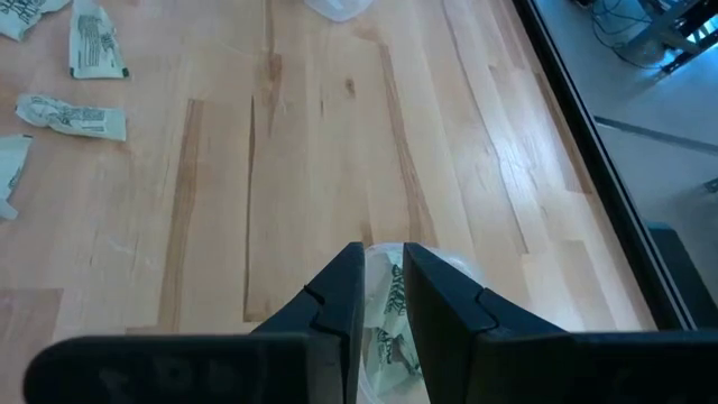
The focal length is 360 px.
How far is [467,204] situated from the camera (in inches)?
12.09

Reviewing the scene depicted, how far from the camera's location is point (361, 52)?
0.349 meters

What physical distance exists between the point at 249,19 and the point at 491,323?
328 millimetres

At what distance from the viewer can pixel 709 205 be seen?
6.835 ft

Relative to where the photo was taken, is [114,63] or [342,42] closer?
[114,63]

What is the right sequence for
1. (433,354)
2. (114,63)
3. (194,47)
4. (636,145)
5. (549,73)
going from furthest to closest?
(636,145) → (549,73) → (194,47) → (114,63) → (433,354)

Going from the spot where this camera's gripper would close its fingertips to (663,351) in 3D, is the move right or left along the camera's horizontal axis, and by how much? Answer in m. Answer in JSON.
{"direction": "right", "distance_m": 0.019}

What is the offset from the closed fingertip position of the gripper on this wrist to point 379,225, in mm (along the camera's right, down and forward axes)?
(7, 0, 158)

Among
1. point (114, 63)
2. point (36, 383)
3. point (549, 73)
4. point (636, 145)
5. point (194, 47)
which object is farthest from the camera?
point (636, 145)

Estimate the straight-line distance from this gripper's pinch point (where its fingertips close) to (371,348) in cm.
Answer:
12.3

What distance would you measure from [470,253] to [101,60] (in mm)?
293

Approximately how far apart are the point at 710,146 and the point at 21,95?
3.449m

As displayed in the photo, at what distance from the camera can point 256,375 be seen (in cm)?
3.5

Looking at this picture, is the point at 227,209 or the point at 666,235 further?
the point at 666,235

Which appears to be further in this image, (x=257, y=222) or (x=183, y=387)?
(x=257, y=222)

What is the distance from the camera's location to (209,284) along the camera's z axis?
0.206m

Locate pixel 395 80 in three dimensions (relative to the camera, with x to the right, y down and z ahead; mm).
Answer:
(37, -113, 348)

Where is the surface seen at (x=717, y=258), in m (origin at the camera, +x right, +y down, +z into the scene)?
(1.855, 0.304, 1.864)

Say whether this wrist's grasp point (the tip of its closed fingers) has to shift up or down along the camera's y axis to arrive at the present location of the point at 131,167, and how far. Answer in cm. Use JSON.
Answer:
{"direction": "up", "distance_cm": 3.8}

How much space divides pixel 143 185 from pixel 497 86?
361mm

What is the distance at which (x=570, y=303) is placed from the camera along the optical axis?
0.297 meters

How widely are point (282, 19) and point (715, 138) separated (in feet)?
11.166

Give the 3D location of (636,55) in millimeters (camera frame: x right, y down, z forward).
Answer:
(2124, -1088, 2742)

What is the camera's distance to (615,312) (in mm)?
311

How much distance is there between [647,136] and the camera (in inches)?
87.68

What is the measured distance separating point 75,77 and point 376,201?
0.703 ft

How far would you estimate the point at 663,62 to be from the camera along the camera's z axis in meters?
2.862
